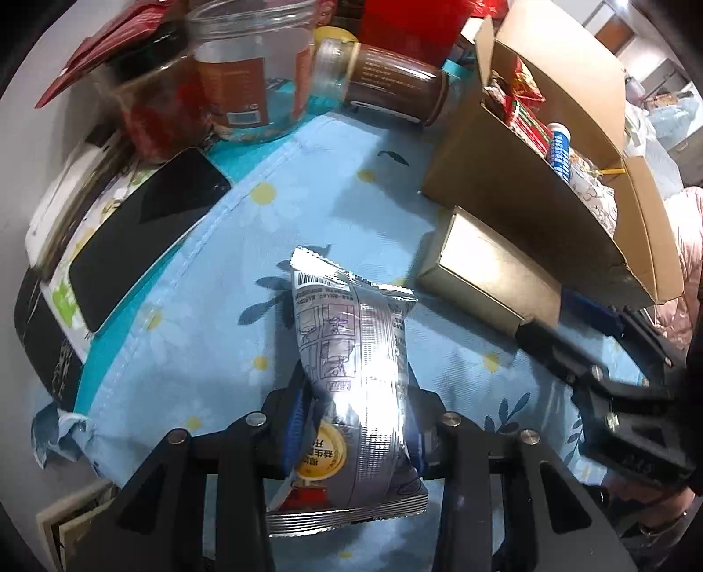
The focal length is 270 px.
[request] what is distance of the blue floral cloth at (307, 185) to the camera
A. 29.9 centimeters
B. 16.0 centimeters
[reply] B. 16.0 centimeters
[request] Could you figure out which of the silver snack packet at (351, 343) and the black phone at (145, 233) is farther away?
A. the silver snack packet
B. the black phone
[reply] B. the black phone
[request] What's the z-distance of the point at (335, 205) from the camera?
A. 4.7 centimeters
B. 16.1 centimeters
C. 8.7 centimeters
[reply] B. 16.1 centimeters
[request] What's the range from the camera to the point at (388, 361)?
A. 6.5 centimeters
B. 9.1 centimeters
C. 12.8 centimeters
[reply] B. 9.1 centimeters
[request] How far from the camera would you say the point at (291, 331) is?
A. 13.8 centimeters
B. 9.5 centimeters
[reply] A. 13.8 centimeters
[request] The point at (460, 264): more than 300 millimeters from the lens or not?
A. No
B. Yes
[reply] A. No
